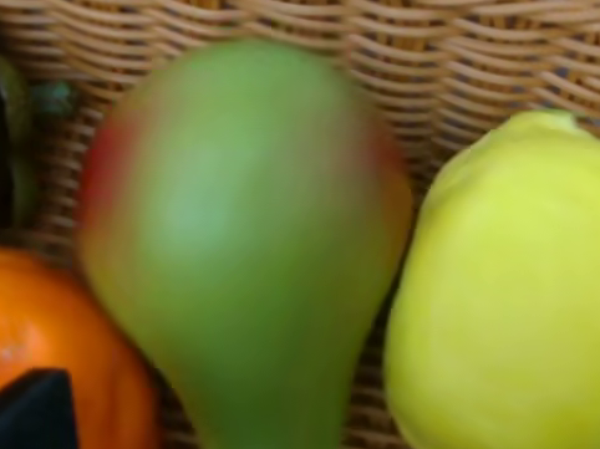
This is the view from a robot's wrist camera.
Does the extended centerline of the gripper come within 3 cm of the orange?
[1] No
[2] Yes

1

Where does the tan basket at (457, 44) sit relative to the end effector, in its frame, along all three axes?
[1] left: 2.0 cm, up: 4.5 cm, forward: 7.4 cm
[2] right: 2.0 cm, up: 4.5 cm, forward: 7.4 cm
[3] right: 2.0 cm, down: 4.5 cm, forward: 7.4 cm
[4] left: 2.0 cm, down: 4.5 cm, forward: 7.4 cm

2

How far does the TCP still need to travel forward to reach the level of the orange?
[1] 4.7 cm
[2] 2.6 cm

2

